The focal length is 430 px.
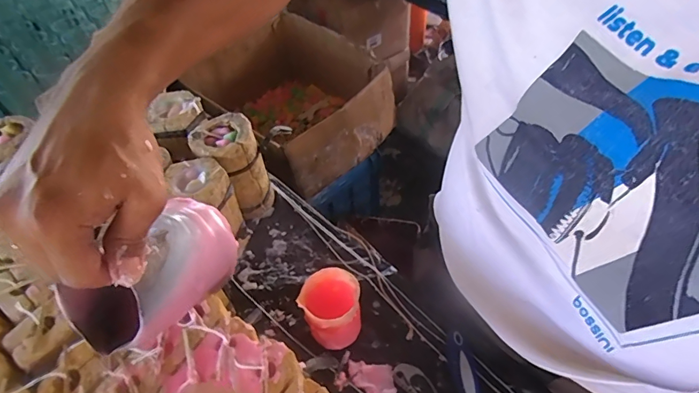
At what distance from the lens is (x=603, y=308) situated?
0.818ft

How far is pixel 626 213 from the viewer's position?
9.25 inches

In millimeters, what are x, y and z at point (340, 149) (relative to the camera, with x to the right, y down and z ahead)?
(-21, -111, 1003)

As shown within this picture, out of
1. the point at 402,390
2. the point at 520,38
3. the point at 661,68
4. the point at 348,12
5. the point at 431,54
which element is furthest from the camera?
the point at 431,54

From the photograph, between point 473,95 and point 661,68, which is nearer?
point 661,68

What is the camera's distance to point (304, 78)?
1323mm

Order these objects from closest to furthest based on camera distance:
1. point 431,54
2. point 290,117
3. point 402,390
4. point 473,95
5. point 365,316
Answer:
1. point 473,95
2. point 402,390
3. point 365,316
4. point 290,117
5. point 431,54

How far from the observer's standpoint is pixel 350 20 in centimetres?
167.9

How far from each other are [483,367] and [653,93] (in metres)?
0.445

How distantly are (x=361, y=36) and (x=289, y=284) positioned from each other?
4.409 ft

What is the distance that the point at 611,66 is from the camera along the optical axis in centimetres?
19.9

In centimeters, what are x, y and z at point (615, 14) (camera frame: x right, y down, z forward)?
(12.0, -8.2, 19.4)

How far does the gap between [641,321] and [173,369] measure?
1.149 ft

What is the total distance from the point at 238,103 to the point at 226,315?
965mm

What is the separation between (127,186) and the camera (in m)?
0.258

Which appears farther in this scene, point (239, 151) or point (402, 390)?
point (239, 151)

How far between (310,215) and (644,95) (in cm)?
58.7

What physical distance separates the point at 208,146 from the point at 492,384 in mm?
505

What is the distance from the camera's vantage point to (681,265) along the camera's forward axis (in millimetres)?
206

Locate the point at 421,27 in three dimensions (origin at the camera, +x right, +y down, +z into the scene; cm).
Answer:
(36.9, -86.9, 220.3)

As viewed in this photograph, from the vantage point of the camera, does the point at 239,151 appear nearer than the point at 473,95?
No

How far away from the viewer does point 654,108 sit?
20.3cm

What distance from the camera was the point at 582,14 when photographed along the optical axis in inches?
8.15
